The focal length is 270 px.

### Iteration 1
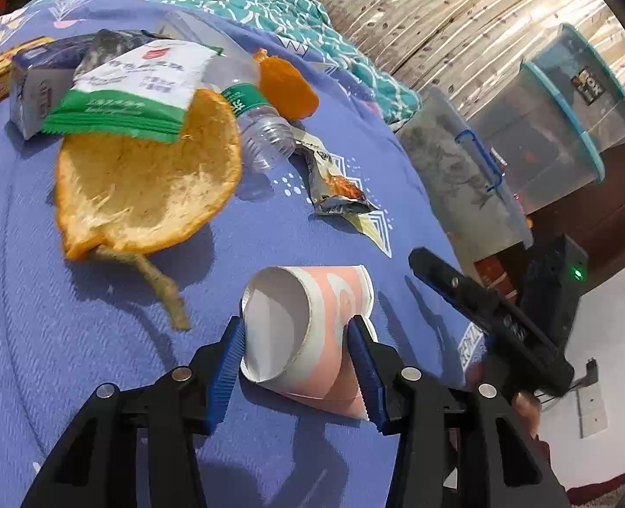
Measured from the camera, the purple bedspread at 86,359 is 0.07 m away.

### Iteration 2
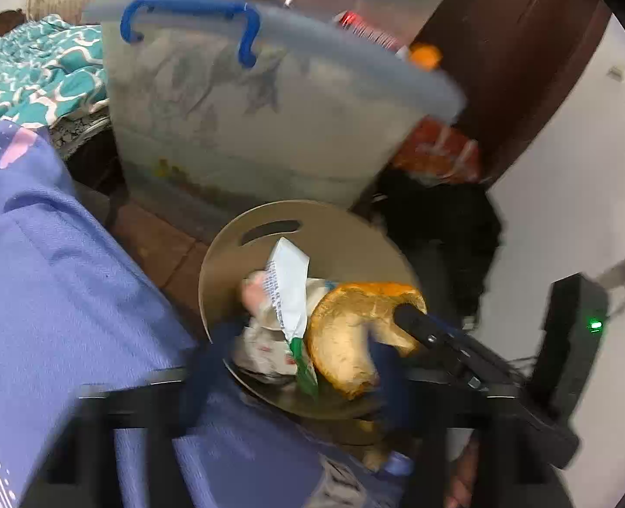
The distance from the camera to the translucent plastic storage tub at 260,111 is 0.22 m.
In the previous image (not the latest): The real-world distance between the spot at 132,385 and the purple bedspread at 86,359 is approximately 0.02 m.
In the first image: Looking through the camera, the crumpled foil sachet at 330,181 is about 0.22 m away.
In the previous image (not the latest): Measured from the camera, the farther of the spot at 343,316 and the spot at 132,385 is the spot at 343,316.
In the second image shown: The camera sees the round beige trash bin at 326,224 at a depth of 0.30 m.
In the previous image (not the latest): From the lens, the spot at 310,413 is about 0.13 m away.
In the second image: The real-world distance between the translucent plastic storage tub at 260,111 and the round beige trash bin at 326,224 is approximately 0.14 m.
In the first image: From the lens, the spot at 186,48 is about 0.10 m away.
